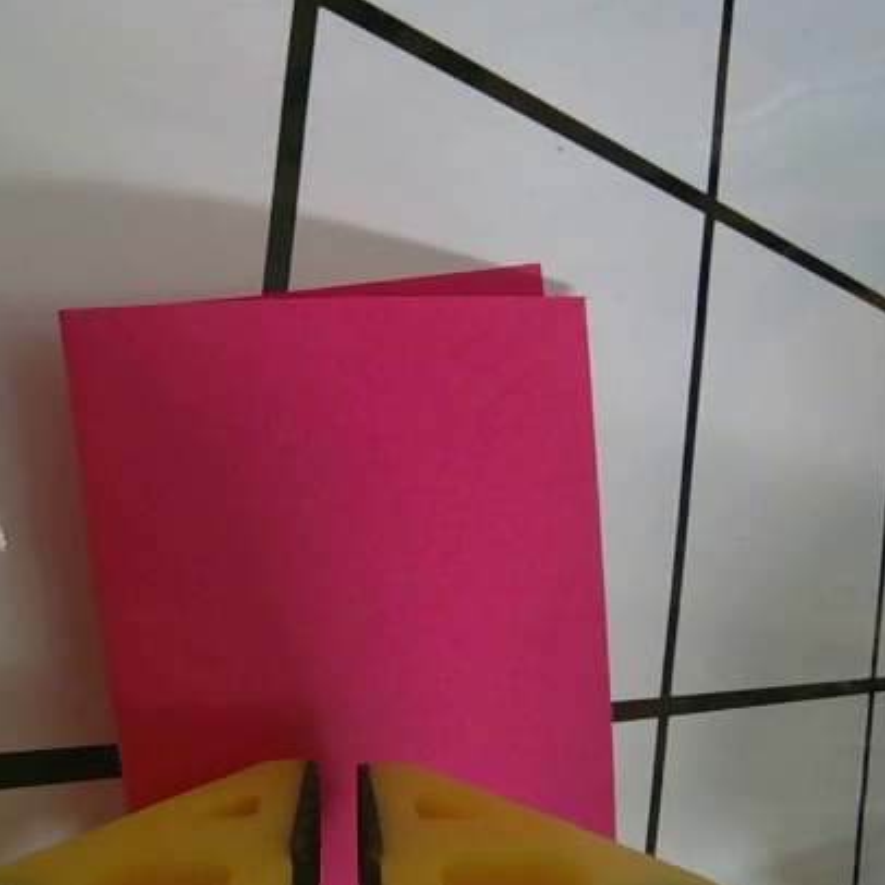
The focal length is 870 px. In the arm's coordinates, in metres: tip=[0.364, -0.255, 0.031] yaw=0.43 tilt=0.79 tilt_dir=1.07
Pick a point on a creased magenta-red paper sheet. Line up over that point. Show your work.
Creased magenta-red paper sheet: at (343, 480)
Where the gripper would land: (249, 757)
Gap right in the picture ≈ 0.014 m
Gap up in the picture ≈ 0.034 m
Picture right, in the arm's axes = (cos(yaw), sin(yaw)) = (cos(0.43), sin(0.43)) = (0.909, 0.417)
Picture up, in the arm's axes = (-sin(yaw), cos(yaw)) = (-0.417, 0.909)
Move = gap right · picture right + gap up · picture up = 0.014 · (0.909, 0.417) + 0.034 · (-0.417, 0.909) = (-0.001, 0.037) m
Target = tip + move = (0.364, -0.255) + (-0.001, 0.037) = (0.363, -0.218) m
Distance to move = √((-0.001)² + 0.037²) = 0.037 m
Lined up before moving (within 0.02 m)? 0.037 ≥ 0.02, so no
